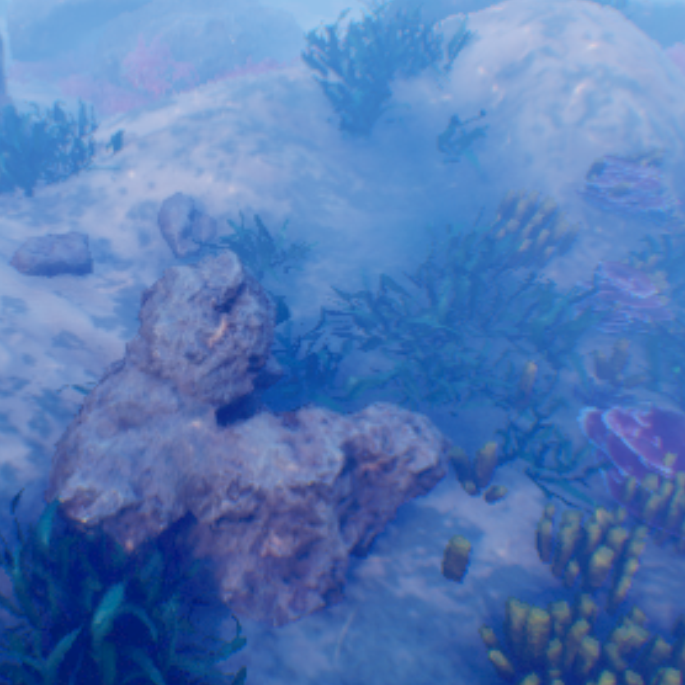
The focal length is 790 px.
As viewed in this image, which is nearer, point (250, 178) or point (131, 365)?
point (131, 365)

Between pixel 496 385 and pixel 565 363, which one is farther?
pixel 565 363

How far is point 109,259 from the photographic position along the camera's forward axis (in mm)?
11210

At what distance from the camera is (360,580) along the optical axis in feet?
23.6

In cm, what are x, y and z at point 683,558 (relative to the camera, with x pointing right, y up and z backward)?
(302, -195, -820)

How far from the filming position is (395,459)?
7.04 meters

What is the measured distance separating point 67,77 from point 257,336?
698 inches

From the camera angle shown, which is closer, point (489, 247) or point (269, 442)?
point (269, 442)

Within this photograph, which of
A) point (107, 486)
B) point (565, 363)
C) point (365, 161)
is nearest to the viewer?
point (107, 486)

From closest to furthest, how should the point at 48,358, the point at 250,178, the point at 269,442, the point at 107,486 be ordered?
the point at 107,486 → the point at 269,442 → the point at 48,358 → the point at 250,178

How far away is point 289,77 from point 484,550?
32.3 feet

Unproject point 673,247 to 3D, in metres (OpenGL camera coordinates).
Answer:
(5.00, 1.55, -13.52)

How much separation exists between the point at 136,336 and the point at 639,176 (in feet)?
29.5

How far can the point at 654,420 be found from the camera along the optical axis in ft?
28.9

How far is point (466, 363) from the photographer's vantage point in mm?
10009

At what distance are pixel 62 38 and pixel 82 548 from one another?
18630mm

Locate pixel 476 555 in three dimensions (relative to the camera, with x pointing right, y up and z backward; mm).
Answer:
(1129, -1913, -7712)

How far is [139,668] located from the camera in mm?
5474

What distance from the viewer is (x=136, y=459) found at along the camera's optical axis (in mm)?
6463

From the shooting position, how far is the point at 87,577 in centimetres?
589

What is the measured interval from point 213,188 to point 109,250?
1936 millimetres

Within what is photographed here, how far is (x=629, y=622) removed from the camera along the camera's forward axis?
22.2 ft

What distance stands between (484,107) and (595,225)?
2.72 metres
